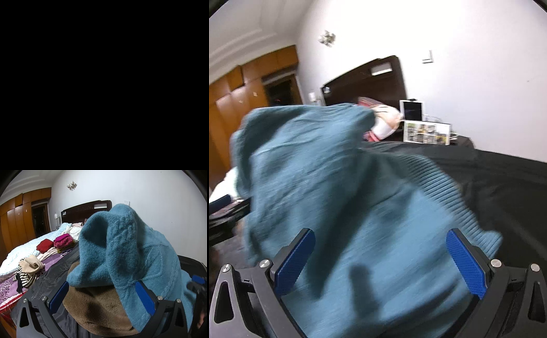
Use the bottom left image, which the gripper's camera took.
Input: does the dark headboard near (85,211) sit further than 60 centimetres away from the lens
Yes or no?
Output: Yes.
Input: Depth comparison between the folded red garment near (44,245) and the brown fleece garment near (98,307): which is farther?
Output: The folded red garment.
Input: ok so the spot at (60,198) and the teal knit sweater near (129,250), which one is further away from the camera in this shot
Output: The spot at (60,198).
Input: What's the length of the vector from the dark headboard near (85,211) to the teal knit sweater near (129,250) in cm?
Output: 160.9 centimetres.
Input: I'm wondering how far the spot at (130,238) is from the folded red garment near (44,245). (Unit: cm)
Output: 123.1 centimetres.
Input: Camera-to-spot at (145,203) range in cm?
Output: 70.6 centimetres.
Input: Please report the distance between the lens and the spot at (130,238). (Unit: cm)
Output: 8.5 centimetres.
